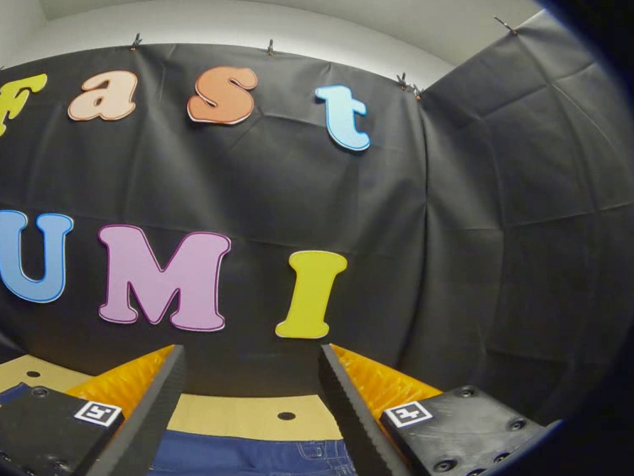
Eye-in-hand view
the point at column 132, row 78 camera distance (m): 0.46
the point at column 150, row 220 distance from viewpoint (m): 0.50
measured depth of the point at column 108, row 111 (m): 0.44
